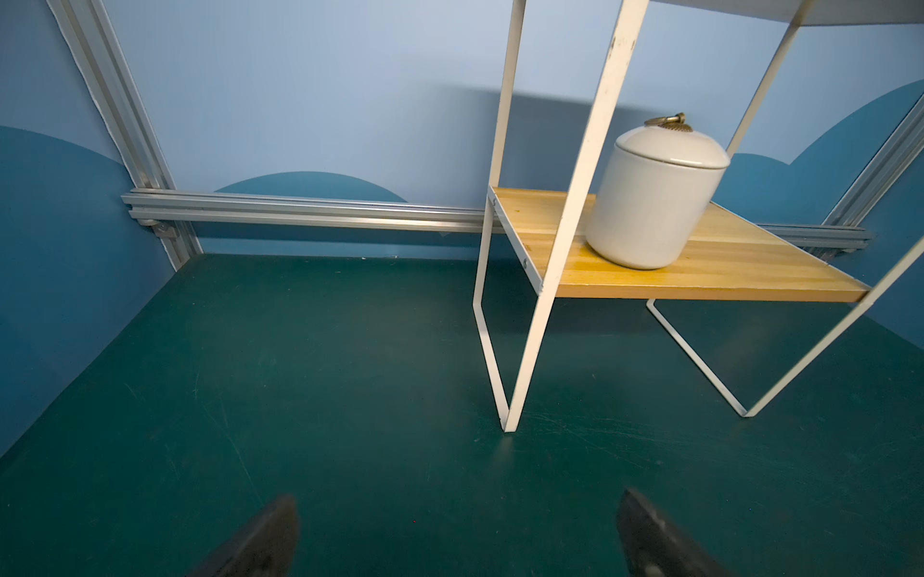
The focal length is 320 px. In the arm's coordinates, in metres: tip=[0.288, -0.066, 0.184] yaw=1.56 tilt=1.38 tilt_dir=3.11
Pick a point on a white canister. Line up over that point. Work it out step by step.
White canister: pixel (665, 169)
Where the gripper would land: below the picture
Error right in the picture ≈ 0.129 m
Error up in the picture ≈ 0.171 m
Picture right, in the arm's axes = (cos(yaw), sin(yaw)) = (cos(1.56), sin(1.56)) = (0.011, 1.000)
Picture up, in the arm's axes = (-sin(yaw), cos(yaw)) = (-1.000, 0.011)
Move = error right · picture right + error up · picture up = 0.129 · (0.011, 1.000) + 0.171 · (-1.000, 0.011) = (-0.170, 0.131) m
New position = tip + move = (0.288, -0.066) + (-0.170, 0.131) = (0.118, 0.065) m
Length of the move = √((-0.170)² + 0.131²) = 0.215 m
Lined up to begin with (within 0.02 m)? 0.215 ≥ 0.02, so no
